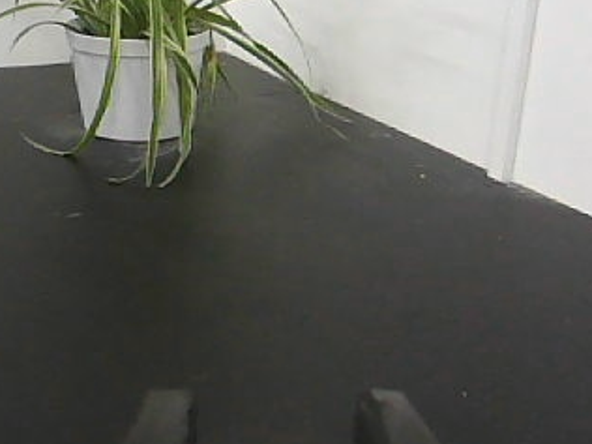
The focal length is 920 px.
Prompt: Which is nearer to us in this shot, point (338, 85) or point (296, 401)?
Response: point (296, 401)

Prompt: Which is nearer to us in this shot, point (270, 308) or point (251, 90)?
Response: point (270, 308)

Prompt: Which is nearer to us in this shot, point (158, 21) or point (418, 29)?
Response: point (158, 21)

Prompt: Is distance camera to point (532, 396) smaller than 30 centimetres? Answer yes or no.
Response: no

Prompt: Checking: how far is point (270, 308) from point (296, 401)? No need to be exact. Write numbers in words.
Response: fourteen centimetres

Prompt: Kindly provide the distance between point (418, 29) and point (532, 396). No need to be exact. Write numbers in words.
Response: sixty-five centimetres

